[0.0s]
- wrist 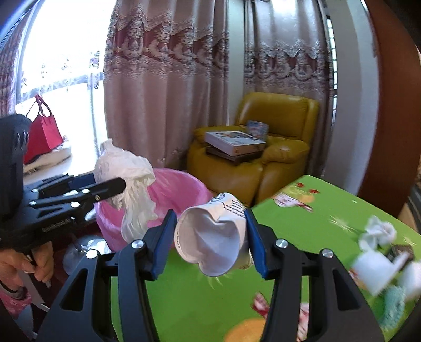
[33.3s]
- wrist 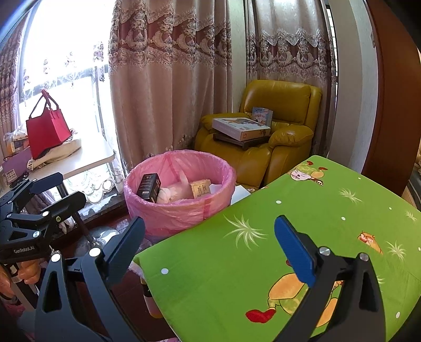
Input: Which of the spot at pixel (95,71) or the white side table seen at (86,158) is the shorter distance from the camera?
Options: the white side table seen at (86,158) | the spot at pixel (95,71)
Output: the white side table seen at (86,158)
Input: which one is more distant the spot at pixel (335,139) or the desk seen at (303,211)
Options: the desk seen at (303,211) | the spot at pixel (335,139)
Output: the spot at pixel (335,139)
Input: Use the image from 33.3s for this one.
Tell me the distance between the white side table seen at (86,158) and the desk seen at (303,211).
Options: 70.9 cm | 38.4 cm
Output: 70.9 cm
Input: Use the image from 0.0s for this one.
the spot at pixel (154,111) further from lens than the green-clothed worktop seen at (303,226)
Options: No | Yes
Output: Yes
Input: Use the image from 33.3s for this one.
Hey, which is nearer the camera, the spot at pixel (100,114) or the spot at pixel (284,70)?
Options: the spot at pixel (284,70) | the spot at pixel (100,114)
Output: the spot at pixel (100,114)
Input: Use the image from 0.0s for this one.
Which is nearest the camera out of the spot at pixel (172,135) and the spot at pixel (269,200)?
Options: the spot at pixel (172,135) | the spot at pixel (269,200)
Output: the spot at pixel (269,200)
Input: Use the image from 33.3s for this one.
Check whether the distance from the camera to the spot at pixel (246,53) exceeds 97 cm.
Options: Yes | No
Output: Yes
